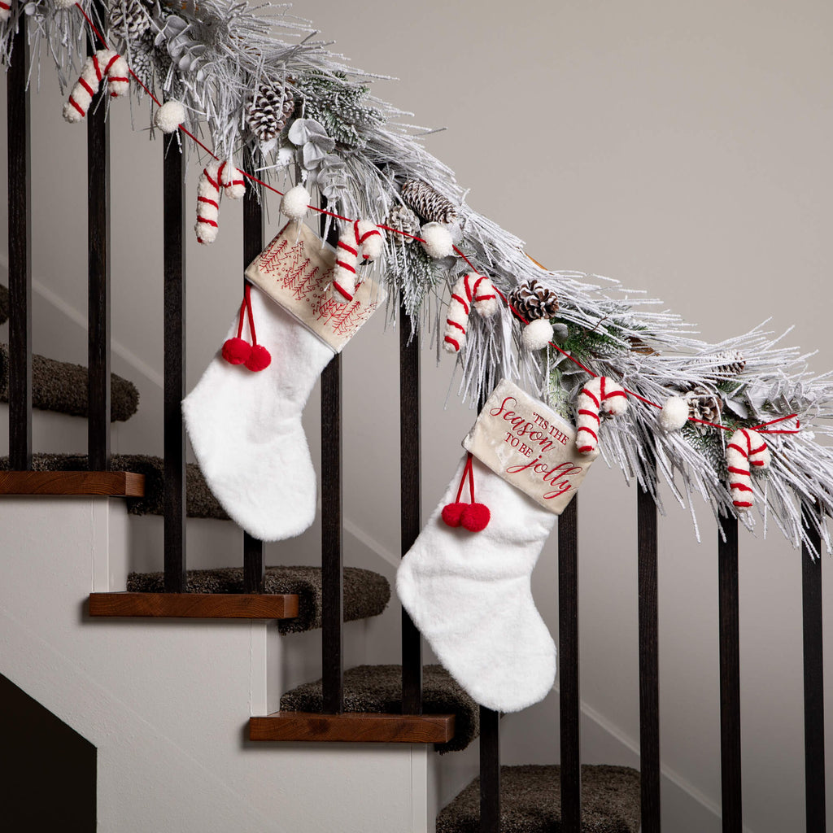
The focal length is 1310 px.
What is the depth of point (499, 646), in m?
1.96
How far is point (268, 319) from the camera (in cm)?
206.6
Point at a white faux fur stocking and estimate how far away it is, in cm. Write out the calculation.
Pixel: (484, 595)
Opposite edges: (464, 458), (499, 710)
Span in pixels = √((499 - 464)² + (710 - 458)²) = 254 px
Actual span ≈ 38.2 cm
Distance from the camera = focal length · actual span / span in pixels = 1310 · 38.2 / 254 = 197.0 cm
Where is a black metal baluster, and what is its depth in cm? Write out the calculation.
Pixel: (329, 527)
Opposite edges: (324, 202), (333, 710)
Span in pixels = √((333 - 324)² + (710 - 202)²) = 508 px
Actual span ≈ 79.2 cm
Distance from the camera = focal length · actual span / span in pixels = 1310 · 79.2 / 508 = 204.2 cm
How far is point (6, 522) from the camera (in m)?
2.10
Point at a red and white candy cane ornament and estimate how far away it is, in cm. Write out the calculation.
Pixel: (212, 197)
Opposite edges: (199, 242), (228, 163)
Span in pixels = √((228 - 199)² + (242 - 163)²) = 84 px
Actual span ≈ 12.7 cm
Distance from the camera = focal length · actual span / span in pixels = 1310 · 12.7 / 84 = 198.1 cm
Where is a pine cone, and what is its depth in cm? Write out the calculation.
Pixel: (269, 111)
Opposite edges: (257, 140), (281, 87)
Span in pixels = √((281 - 257)² + (140 - 87)²) = 58 px
Actual span ≈ 8.7 cm
Distance from the camera = focal length · actual span / span in pixels = 1310 · 8.7 / 58 = 196.5 cm
